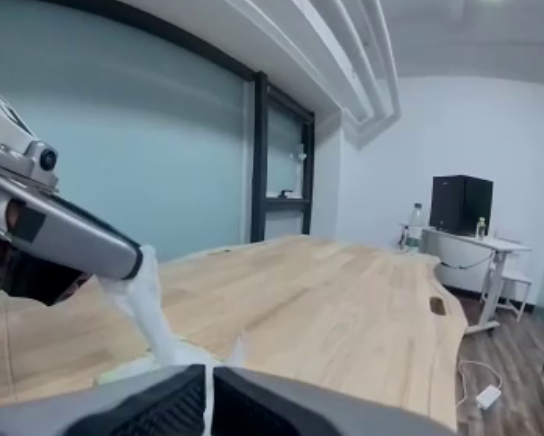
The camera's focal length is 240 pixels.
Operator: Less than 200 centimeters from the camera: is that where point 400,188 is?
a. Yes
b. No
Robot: b. No
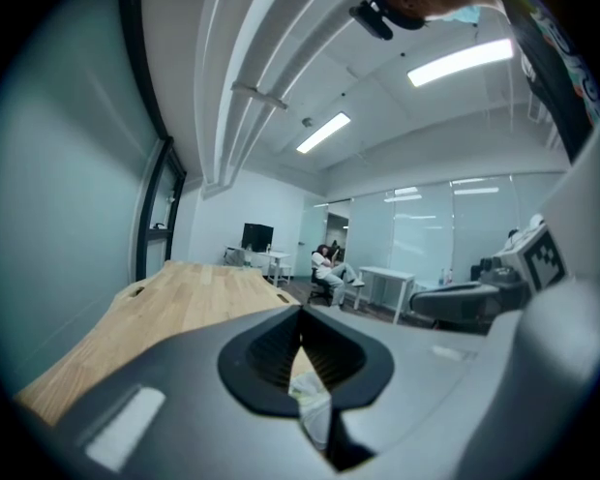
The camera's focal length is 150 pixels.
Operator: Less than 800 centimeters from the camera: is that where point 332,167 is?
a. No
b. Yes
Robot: b. Yes
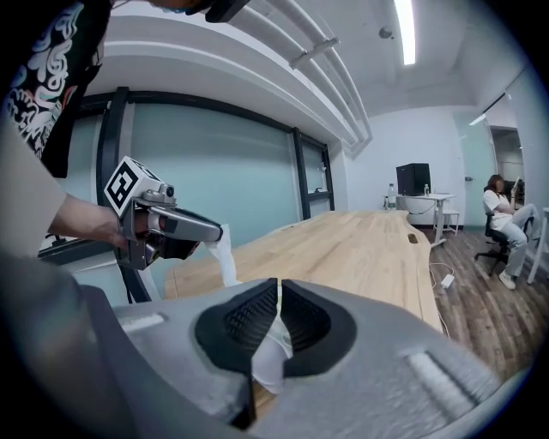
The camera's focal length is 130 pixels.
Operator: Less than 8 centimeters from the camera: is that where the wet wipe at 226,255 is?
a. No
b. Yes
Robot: a. No
